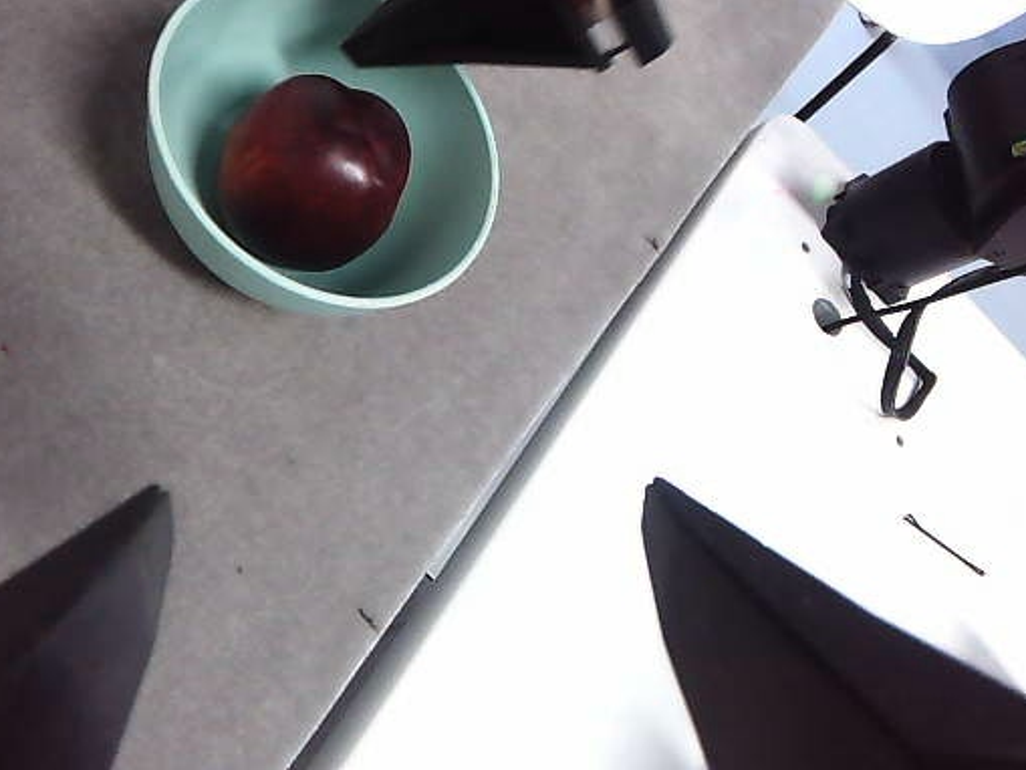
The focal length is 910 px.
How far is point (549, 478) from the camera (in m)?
0.350
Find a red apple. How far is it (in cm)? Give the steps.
Position in the image: (317, 156)
Opposite edges: (226, 142), (395, 206)
Size in the image = sqrt((395 - 226)^2 + (206 - 142)^2) = 181 px
True size ≈ 5.8 cm
Depth = focal length * true size / size in the image = 910 * 5.8 / 181 = 29.2 cm
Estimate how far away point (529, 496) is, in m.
0.342
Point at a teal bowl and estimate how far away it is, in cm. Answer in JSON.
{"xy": [263, 25], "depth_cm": 31.6}
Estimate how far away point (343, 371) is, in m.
0.324
